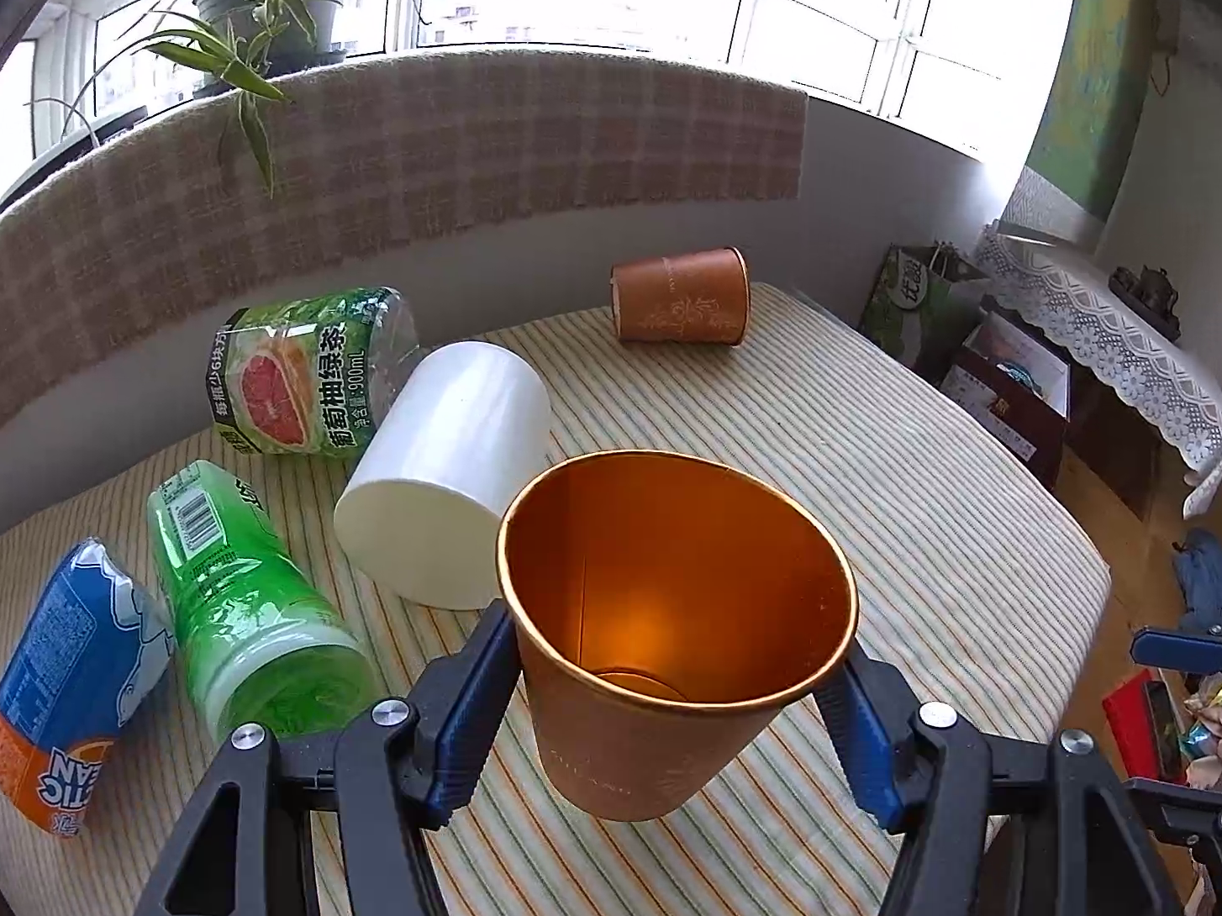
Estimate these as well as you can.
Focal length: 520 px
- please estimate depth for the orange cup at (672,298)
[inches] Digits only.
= 12.5
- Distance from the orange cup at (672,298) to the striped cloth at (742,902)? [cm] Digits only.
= 32.1
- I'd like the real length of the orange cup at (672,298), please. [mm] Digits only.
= 88
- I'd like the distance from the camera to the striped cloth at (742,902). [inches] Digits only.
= 5.3
